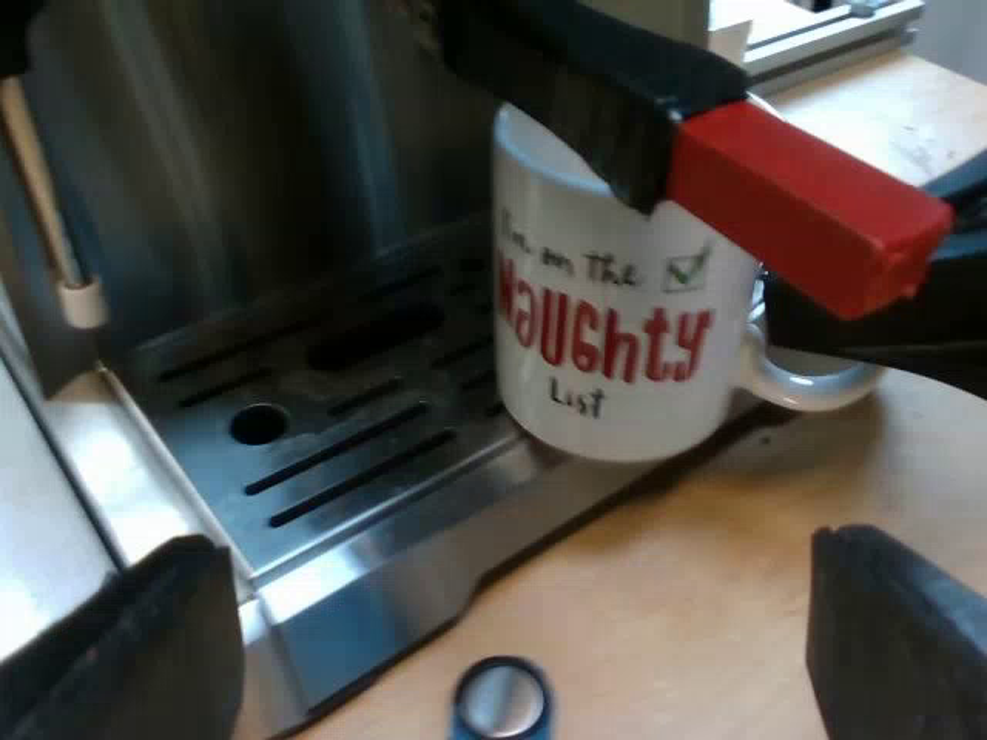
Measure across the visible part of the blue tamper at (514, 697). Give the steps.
Real size ≈ 2.3 cm
Edge pixels: (454, 697), (551, 697)
Size in the image = 551 - 454 = 97 px
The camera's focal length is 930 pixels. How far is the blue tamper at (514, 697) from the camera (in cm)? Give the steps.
Distance = focal length × real size / size in the image = 930 × 2.3 / 97 = 22.1 cm
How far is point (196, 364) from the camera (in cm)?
31.9
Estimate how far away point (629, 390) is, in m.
0.269
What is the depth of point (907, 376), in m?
0.413
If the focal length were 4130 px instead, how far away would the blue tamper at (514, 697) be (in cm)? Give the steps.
Distance = focal length × real size / size in the image = 4130 × 2.3 / 97 = 97.9 cm
